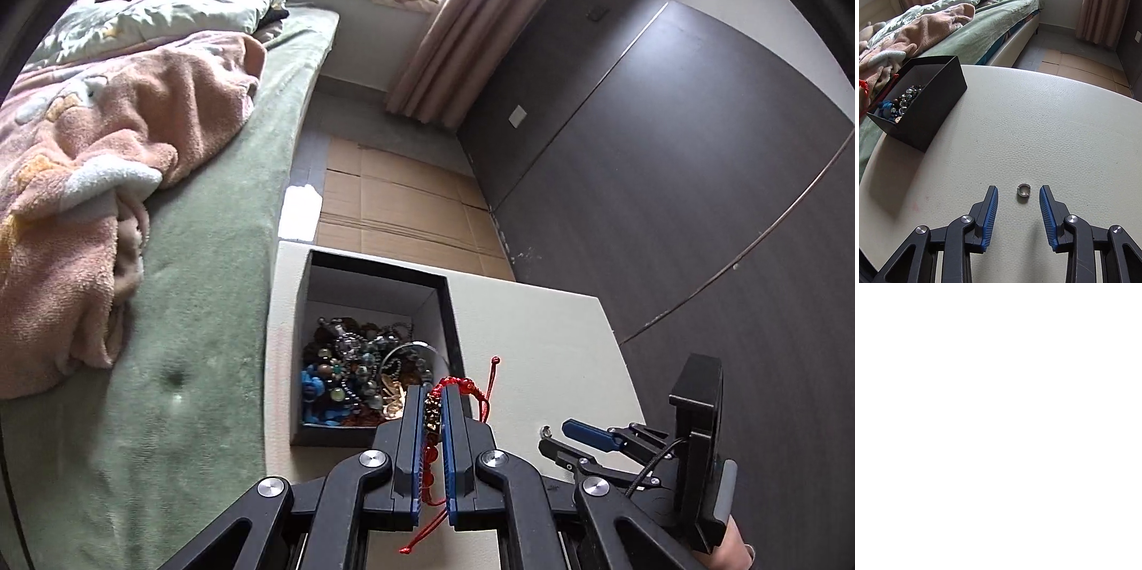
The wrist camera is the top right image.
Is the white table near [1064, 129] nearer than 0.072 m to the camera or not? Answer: No
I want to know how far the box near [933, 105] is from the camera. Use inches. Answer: Approximately 6.6 in
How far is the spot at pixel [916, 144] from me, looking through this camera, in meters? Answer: Approximately 0.162 m
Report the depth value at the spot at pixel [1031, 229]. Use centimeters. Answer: Approximately 11.8 cm
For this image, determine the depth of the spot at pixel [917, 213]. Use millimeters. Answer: Approximately 138 mm
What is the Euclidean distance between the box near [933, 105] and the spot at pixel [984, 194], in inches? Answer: Approximately 4.6 in
